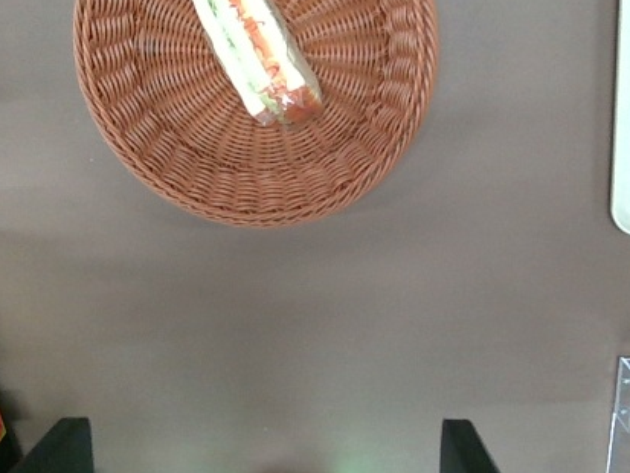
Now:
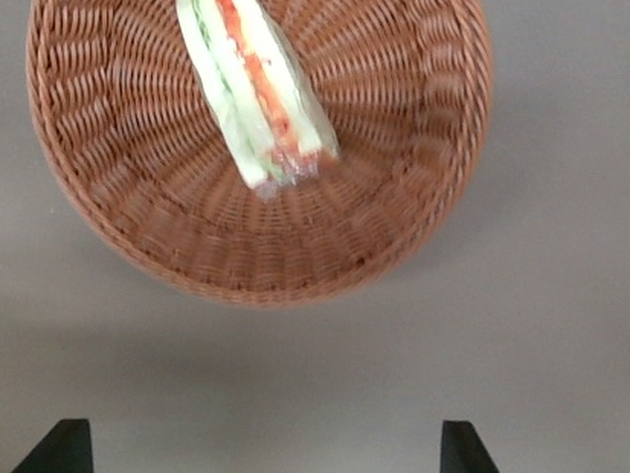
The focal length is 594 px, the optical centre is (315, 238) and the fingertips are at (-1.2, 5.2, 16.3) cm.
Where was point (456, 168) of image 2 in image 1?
[414, 105]
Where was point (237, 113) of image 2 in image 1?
[240, 62]
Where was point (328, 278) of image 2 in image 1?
[318, 200]
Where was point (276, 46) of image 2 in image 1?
[268, 11]
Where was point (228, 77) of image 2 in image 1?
[231, 36]
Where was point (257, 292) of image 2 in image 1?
[260, 213]
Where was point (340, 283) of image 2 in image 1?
[327, 203]
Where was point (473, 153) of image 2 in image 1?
[427, 92]
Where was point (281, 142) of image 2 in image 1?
[275, 81]
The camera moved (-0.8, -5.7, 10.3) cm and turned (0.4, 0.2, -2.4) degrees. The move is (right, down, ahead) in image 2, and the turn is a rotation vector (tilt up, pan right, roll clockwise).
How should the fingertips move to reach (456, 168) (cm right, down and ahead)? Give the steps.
In image 1: (414, 105)
Lens distortion: small
Without the rotation = (414, 105) rotated by (-0.4, -0.2, 2.4) degrees = (417, 114)
Shift in y = 114 - 168 = -54 px
Pixels from centre = 114 - 238 = -124 px
Depth = (focal length * move down - pixels from centre * move ahead) / shift = (594 * (-5.7) - (-124) * 10.3) / (-54) = (-3385.8 - (-1277.2)) / (-54) = -2108.6 / (-54) = 39.0 cm
Right of the camera = (x - centre x) * depth / focal length = (456 - 315) * 39.0 / 594 = 9.3 cm
Down from the camera = (y - centre y) * depth / focal length = (168 - 238) * 39.0 / 594 = -4.6 cm
From the fingertips = (right, down, depth) - fingertips = (9.3, -4.6, 39.0) - (-1.2, 5.2, 16.3) = (10.5, -9.8, 22.7) cm
Between the fingers? no
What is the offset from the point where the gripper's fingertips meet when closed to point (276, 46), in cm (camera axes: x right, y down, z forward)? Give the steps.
In image 1: (268, 11)
Lens distortion: small
Without the rotation = (268, 11) rotated by (-0.4, -0.2, 2.4) degrees = (275, 14)
Shift in y = 14 - 46 = -32 px
Pixels from centre = 14 - 238 = -224 px
Depth = (focal length * move down - pixels from centre * move ahead) / shift = (594 * (-5.7) - (-224) * 10.3) / (-32) = (-3385.8 - (-2307.2)) / (-32) = -1078.6 / (-32) = 33.7 cm
Right of the camera = (x - centre x) * depth / focal length = (276 - 315) * 33.7 / 594 = -2.2 cm
Down from the camera = (y - centre y) * depth / focal length = (46 - 238) * 33.7 / 594 = -10.9 cm
From the fingertips = (right, down, depth) - fingertips = (-2.2, -10.9, 33.7) - (-1.2, 5.2, 16.3) = (-1.0, -16.1, 17.4) cm
Between the fingers? no
